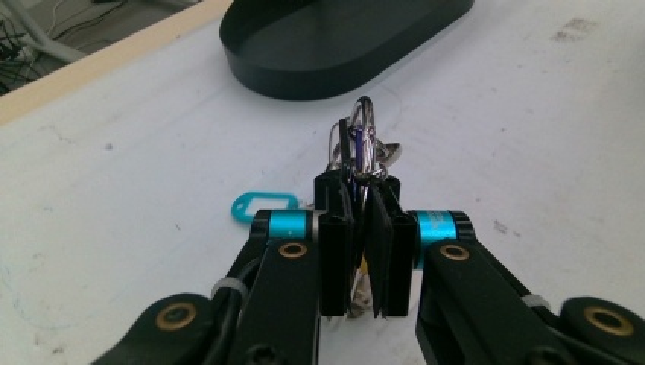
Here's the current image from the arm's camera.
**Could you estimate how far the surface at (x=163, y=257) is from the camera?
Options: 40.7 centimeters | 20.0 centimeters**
20.0 centimeters

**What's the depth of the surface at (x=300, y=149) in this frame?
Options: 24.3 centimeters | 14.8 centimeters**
24.3 centimeters

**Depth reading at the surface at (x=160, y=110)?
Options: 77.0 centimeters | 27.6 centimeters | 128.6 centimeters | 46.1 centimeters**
27.6 centimeters

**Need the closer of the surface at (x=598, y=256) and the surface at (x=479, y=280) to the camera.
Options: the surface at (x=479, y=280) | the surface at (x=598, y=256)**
the surface at (x=479, y=280)

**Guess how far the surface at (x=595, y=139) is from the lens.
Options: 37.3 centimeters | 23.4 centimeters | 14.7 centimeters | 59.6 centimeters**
23.4 centimeters

